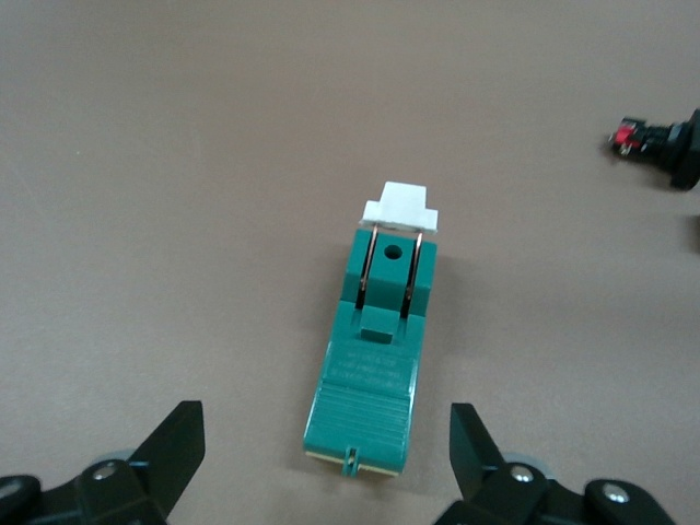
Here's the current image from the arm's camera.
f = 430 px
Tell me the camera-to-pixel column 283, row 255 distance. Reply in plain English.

Approximately 10.2 inches.

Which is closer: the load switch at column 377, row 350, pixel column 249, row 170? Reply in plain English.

That would be the load switch at column 377, row 350.

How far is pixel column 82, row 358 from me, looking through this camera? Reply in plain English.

Close to 8.6 inches.

